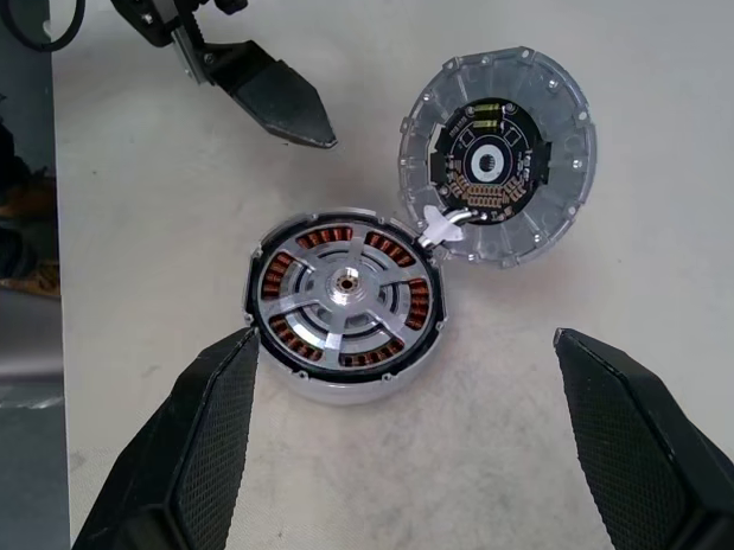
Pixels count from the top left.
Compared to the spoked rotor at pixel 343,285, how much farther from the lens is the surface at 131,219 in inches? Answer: 1.9
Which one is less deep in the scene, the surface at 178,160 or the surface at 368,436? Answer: surface at 368,436
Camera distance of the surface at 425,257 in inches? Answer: 8.7
